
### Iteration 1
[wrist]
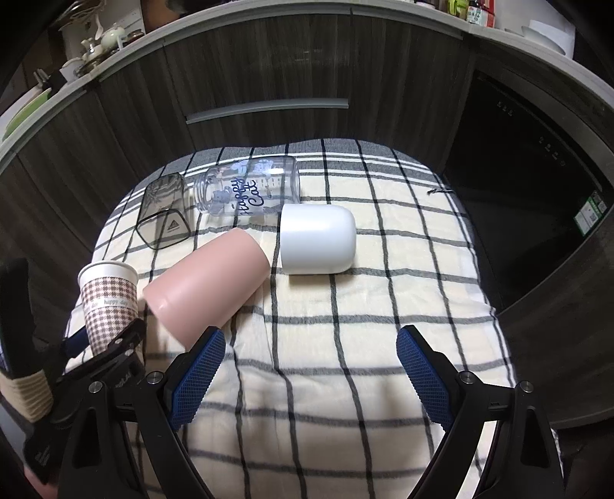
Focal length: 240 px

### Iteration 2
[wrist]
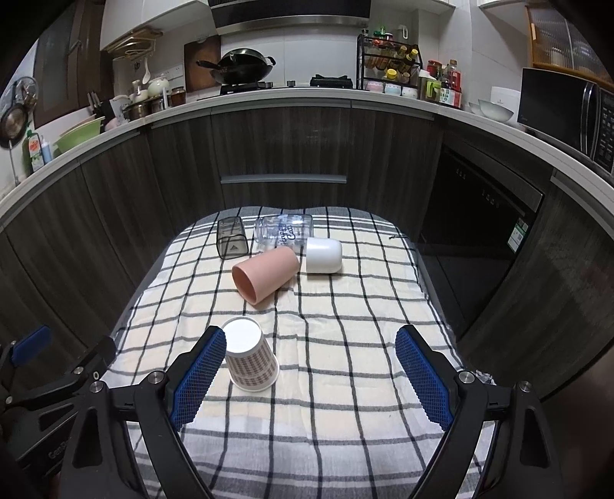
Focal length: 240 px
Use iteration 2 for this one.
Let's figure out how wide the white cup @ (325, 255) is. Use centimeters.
Approximately 6.5 centimetres.
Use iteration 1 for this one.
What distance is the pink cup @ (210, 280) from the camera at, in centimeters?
Approximately 17.2 centimetres.
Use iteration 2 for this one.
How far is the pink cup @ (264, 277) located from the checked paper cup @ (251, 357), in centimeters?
roughly 15.4 centimetres
